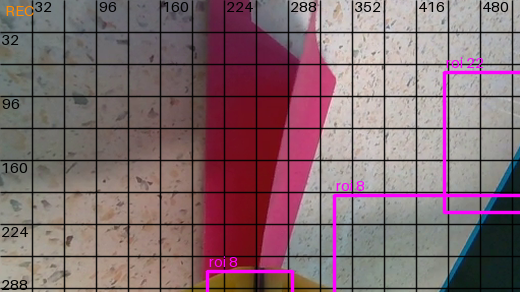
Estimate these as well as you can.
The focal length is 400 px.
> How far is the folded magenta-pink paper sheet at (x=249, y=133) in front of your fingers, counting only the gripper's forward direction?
55 millimeters
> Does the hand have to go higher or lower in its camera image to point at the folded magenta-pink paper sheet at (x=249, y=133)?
up
